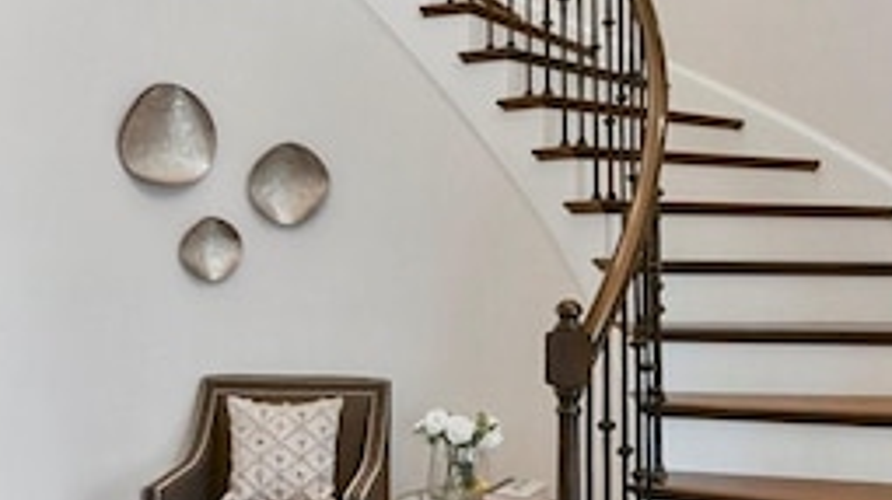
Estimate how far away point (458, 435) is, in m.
3.19
